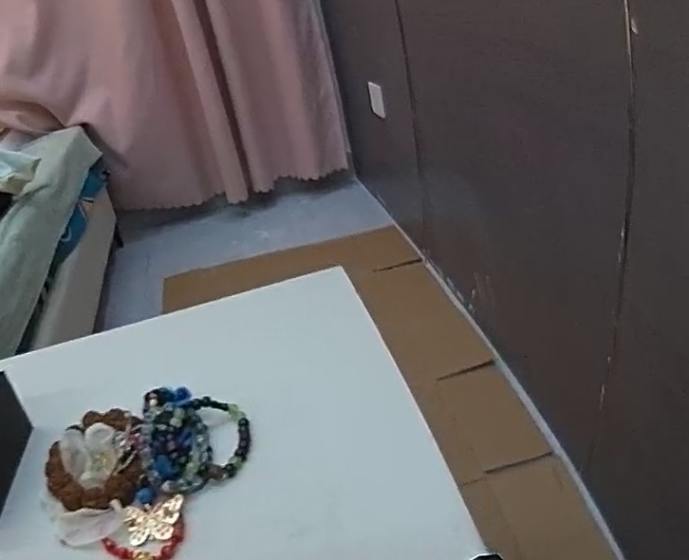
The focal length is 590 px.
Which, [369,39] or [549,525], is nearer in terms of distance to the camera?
[549,525]

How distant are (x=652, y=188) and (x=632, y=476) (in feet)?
1.23

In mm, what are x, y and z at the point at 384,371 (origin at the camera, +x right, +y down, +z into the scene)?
(30, 65, 422)

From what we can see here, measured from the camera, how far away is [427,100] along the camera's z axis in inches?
47.86

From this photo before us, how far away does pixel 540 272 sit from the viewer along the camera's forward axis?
90.9cm

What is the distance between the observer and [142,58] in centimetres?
164.2

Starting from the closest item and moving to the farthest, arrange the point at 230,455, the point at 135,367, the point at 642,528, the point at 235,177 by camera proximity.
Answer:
the point at 230,455 → the point at 135,367 → the point at 642,528 → the point at 235,177

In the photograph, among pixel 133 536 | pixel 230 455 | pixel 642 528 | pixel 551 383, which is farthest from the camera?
pixel 551 383

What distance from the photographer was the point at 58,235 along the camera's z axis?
1135 mm

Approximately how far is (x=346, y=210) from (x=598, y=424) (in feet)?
4.02

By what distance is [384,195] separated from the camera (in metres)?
1.75

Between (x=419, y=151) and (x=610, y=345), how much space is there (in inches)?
29.81

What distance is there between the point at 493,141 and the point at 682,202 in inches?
18.22

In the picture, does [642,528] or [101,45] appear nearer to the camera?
[642,528]

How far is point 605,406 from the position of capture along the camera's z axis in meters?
0.76

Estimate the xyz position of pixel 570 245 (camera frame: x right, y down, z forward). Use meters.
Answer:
(0.326, -0.060, 0.798)

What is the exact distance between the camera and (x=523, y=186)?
90.0 cm

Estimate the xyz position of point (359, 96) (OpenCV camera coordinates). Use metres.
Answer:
(0.063, -0.560, 1.730)

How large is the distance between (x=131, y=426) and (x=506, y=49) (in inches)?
29.71

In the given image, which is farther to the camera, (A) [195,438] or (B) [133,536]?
(A) [195,438]

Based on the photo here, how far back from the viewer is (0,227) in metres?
0.94

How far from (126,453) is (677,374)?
584 mm

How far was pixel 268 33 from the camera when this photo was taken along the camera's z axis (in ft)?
5.70
